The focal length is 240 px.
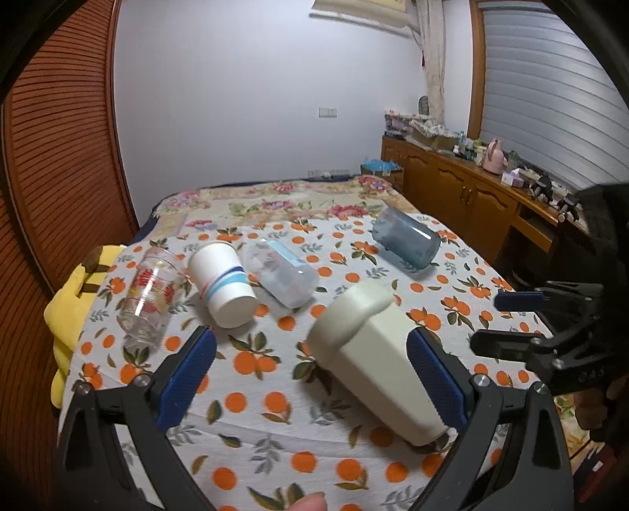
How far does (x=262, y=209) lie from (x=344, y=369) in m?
1.049

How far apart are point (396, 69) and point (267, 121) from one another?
1.409 metres

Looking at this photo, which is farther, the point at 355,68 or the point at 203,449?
the point at 355,68

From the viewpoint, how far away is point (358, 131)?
208.2 cm

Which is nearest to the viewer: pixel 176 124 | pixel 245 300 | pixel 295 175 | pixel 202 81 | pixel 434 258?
pixel 245 300

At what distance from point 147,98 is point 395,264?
227.8 cm

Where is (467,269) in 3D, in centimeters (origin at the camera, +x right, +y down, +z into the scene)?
(27.4, 1.4, 36.4)

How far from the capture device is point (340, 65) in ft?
5.348

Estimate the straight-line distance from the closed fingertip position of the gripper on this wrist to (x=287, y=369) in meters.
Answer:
0.117

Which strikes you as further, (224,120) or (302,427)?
(224,120)

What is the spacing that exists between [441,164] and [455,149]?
0.259 m

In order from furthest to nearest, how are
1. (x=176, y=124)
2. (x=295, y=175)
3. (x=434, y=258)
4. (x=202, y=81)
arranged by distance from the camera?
(x=295, y=175), (x=176, y=124), (x=202, y=81), (x=434, y=258)

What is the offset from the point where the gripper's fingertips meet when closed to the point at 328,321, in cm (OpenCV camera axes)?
(1.2, 1.0, 4.6)

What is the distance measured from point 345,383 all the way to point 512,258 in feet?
5.425

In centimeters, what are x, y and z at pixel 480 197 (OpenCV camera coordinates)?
(105.7, -40.1, 121.3)

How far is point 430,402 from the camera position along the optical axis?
13.2 centimetres

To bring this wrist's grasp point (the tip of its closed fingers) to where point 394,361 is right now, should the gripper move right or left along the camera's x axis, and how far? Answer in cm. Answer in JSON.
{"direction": "right", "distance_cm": 5.8}

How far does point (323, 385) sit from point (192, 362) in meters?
0.158

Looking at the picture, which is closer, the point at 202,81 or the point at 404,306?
the point at 404,306

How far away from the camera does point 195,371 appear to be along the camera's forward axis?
0.085 meters

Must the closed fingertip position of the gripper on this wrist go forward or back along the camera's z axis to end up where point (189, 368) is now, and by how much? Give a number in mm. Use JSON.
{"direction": "back", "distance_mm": 51}

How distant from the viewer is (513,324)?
25.9cm

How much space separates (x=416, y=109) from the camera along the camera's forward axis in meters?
2.028

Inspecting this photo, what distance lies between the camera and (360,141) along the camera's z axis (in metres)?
2.147

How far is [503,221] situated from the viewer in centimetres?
107.7

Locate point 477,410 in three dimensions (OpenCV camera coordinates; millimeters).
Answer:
(50, 45, 50)

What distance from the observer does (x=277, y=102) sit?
5.696 feet
